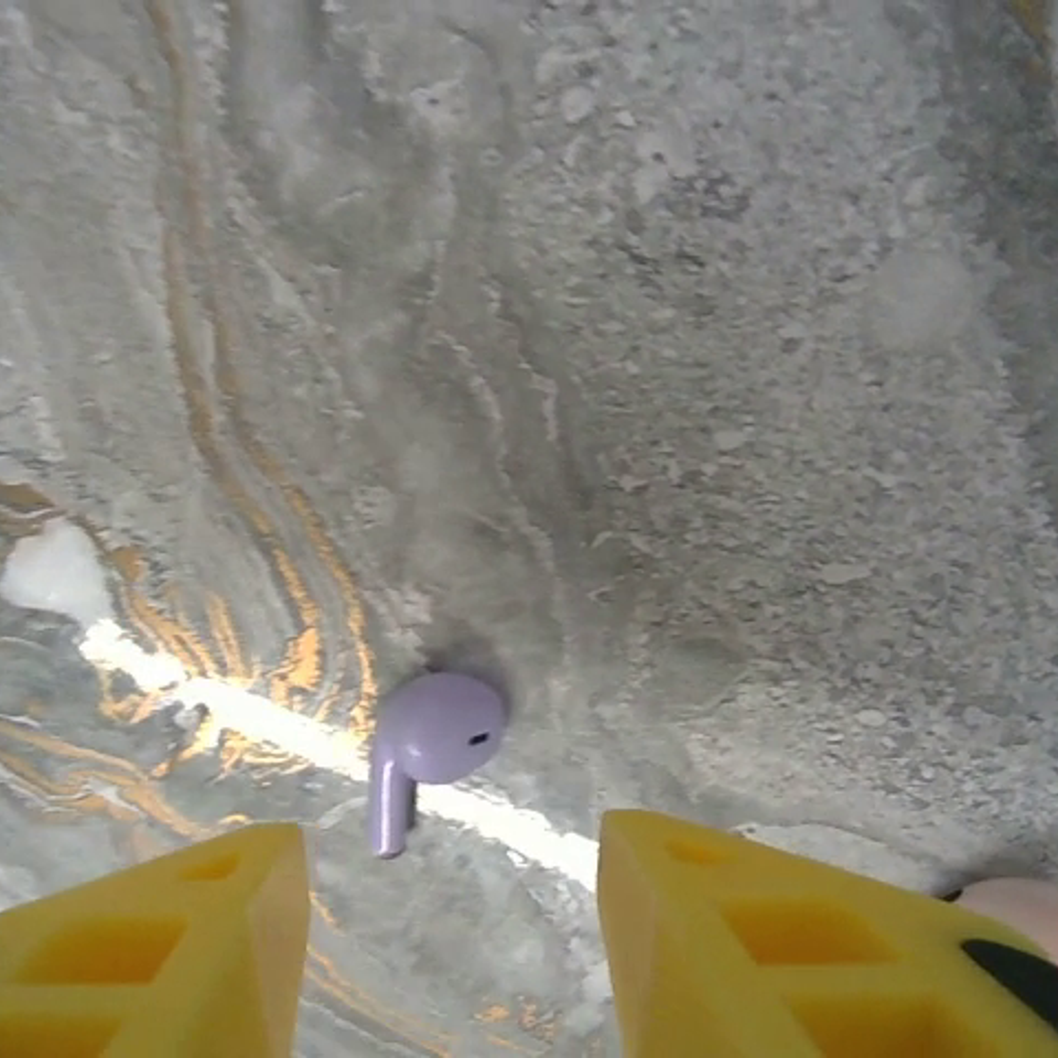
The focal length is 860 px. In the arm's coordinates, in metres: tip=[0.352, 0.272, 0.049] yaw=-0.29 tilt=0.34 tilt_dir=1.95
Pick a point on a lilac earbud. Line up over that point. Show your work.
Lilac earbud: pixel (441, 726)
Going straight down, the gripper lands at: (491, 750)
Error right in the image ≈ -0.007 m
Error up in the image ≈ 0.004 m
Image right, in the arm's axes = (cos(yaw), sin(yaw)) = (cos(-0.29), sin(-0.29)) = (0.958, -0.286)
Image up, in the arm's axes = (-sin(yaw), cos(yaw)) = (0.286, 0.958)
Move = error right × image right + error up × image up = -0.007 × (0.958, -0.286) + 0.004 × (0.286, 0.958) = (-0.006, 0.006) m
New position = tip + move = (0.352, 0.272) + (-0.006, 0.006) = (0.346, 0.278) m
Distance to move = √((-0.006)² + 0.006²) = 0.008 m
Lined up already (within 0.02 m)? 0.008 < 0.02, so yes
